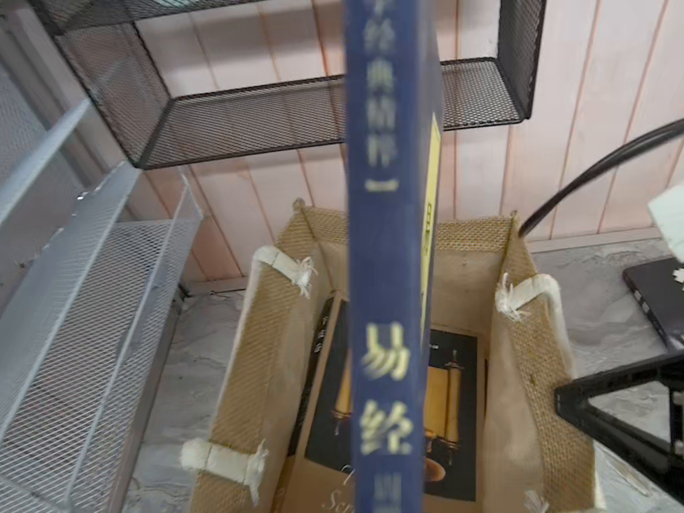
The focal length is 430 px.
the canvas bag at pixel column 518, row 423 distance from viewpoint - 243 mm
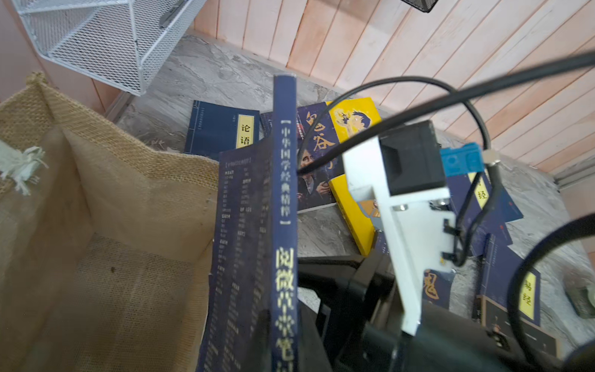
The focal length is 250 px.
the navy book at pixel column 285, row 199 distance from viewpoint - 82 mm
